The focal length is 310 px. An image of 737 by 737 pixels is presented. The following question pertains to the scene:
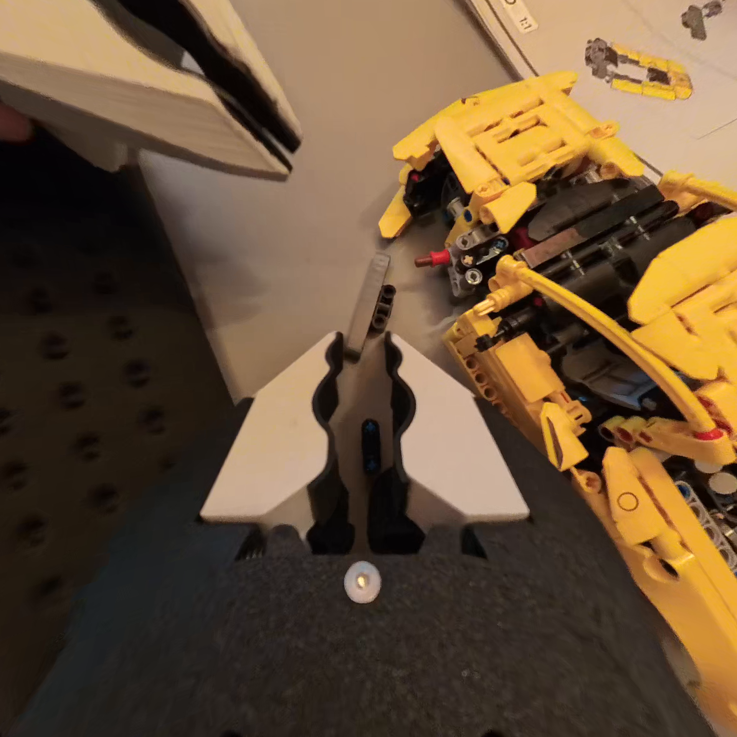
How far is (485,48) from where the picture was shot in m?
0.185

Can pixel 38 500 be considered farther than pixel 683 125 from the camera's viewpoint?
No

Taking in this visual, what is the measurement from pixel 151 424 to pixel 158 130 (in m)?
0.100

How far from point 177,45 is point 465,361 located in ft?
0.491

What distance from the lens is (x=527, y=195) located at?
0.121 m

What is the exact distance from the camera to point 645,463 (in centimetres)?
10.4

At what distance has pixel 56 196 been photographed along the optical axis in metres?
0.135

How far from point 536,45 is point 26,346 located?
0.302 meters

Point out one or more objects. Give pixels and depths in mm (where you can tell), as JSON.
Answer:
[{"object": "worktop", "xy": [279, 247], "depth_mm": 160}, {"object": "yellow car", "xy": [578, 319]}, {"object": "grey beam", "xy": [369, 303], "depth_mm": 151}]

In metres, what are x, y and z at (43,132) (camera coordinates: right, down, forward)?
(-0.145, -0.105, 0.138)

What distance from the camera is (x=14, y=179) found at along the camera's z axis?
13.4cm

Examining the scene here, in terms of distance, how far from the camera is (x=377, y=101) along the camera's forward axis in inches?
6.94

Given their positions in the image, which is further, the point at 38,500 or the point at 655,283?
the point at 38,500

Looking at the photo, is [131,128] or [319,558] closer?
[319,558]

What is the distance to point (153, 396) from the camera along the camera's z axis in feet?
0.412

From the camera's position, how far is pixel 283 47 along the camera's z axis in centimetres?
17.9

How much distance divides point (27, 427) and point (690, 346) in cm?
22.5

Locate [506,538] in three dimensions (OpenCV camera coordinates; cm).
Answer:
(2.6, 3.3, 5.9)
